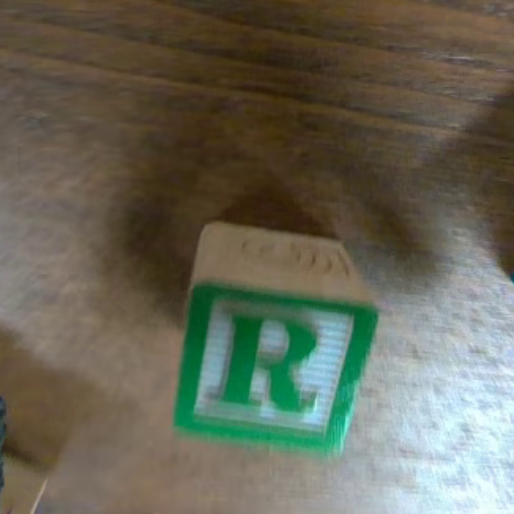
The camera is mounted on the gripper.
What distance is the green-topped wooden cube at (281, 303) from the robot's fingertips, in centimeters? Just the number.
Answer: 2.9
